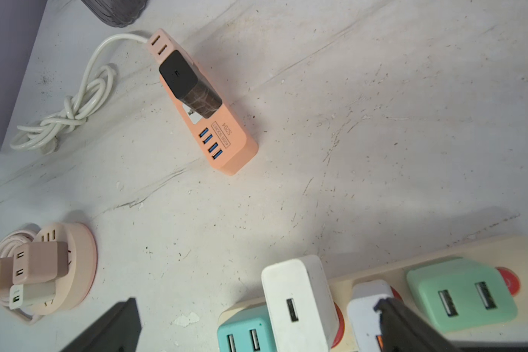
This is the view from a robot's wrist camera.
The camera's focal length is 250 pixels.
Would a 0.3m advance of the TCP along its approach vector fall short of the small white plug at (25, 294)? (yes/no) no
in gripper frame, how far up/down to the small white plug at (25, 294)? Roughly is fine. 0.17m down
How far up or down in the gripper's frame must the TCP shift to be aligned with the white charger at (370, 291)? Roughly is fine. 0.05m down
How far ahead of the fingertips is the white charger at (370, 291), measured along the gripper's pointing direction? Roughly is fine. 0.05m
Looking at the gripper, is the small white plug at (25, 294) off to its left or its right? left
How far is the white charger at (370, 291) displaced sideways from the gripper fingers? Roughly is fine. 0.07m to the right
